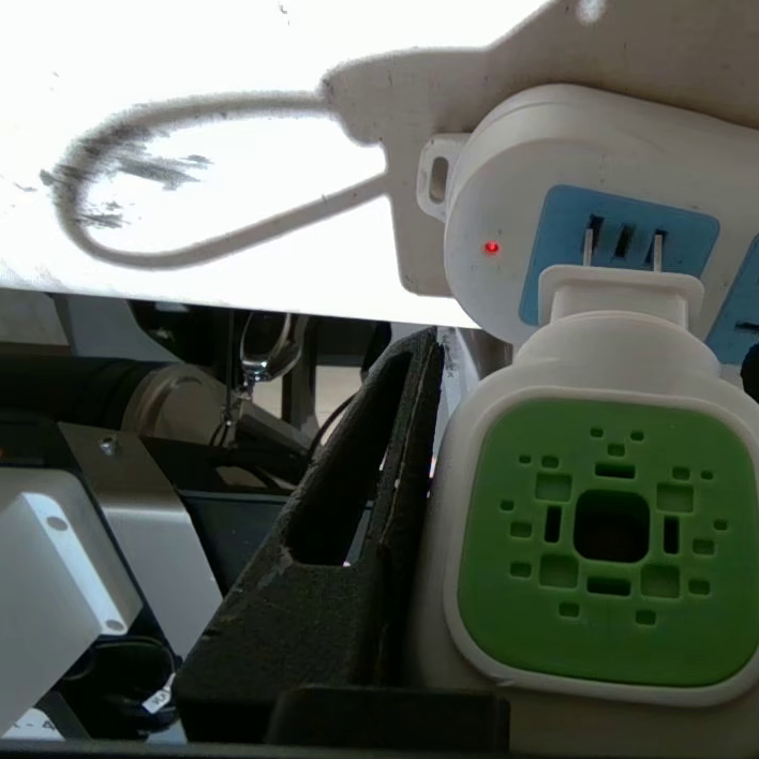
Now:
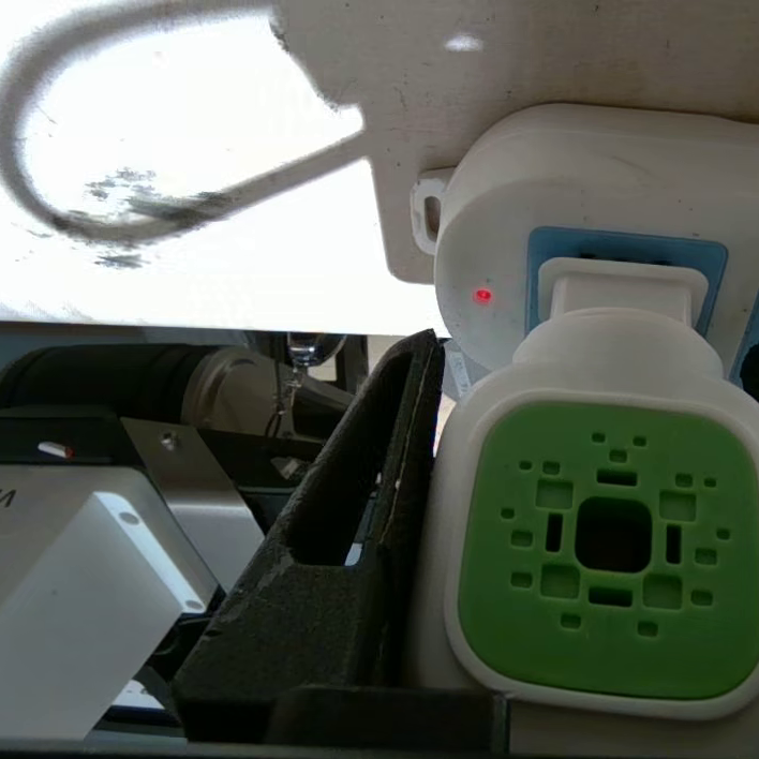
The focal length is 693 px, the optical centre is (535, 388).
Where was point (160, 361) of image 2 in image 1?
[103, 373]
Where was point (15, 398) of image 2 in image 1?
out of view
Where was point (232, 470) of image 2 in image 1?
[173, 475]
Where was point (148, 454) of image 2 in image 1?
[85, 457]
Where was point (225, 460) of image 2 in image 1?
[167, 466]
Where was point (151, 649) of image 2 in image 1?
[61, 673]
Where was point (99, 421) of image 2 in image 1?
[33, 426]
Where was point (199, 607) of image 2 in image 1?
[121, 628]
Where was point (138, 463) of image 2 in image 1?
[73, 466]
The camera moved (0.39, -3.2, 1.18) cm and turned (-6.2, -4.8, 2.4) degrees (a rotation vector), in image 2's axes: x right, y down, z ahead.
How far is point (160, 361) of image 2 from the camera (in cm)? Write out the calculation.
In image 1: (103, 373)
Lens distortion: small
Without the rotation = (103, 373) rotated by (6.2, 4.8, -2.4) degrees = (176, 316)
Disparity in y = 316 - 361 = -45 px
Pixels from centre = 316 - 388 = -72 px
Depth = (focal length * move down - pixels from centre * move ahead) / disparity = (693 * (-3.2) - (-72) * 1.18) / (-45) = (-2217.6 - (-84.96)) / (-45) = -2132.64 / (-45) = 47.4 cm
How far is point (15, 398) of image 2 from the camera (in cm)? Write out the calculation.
In image 1: out of view, so can't triangulate
Estimated depth ~ 45.8 cm
